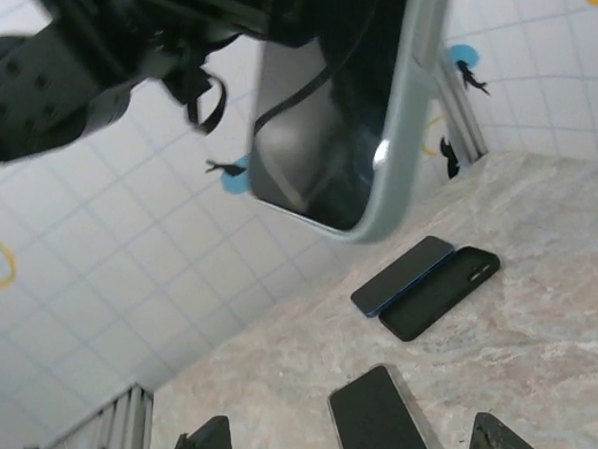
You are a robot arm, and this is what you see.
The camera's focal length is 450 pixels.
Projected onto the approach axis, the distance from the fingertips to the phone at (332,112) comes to 2.1 in.
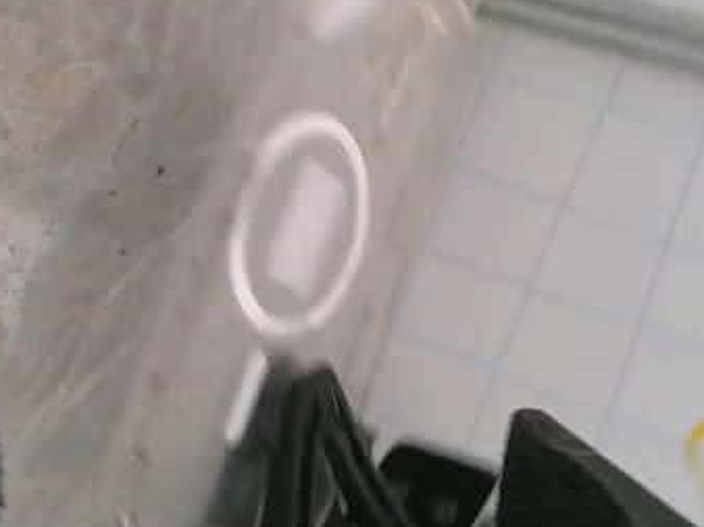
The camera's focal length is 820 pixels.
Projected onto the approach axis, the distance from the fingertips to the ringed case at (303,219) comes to 3.9 in.
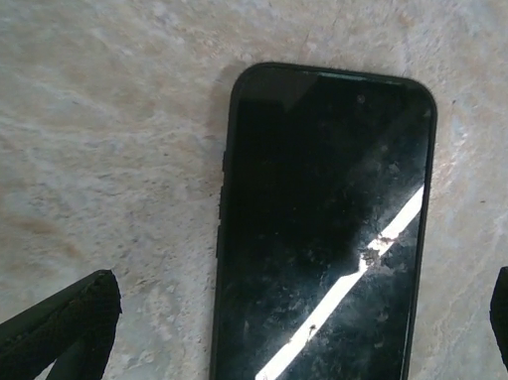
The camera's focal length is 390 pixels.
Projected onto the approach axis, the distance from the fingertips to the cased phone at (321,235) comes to 1.7 in.
